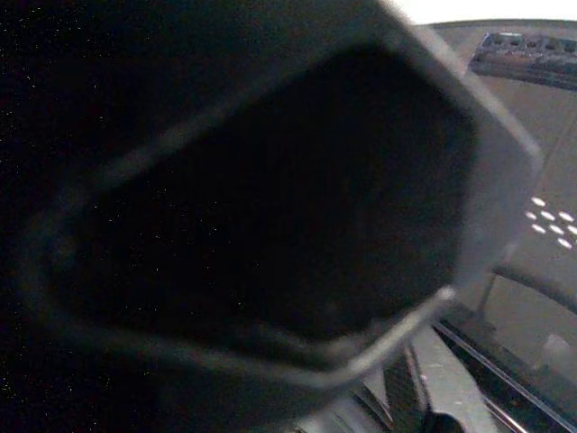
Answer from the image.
How long would a straight line from the spot at pixel [18, 135] to the spot at pixel [446, 387] be? (in m) Digits only.
0.091
Estimate depth: the spot at pixel [446, 378]. (in m) Digits only.
0.075
is the spot at pixel [431, 409] further away than 0.1 m from cam
Reply YES or NO.
NO
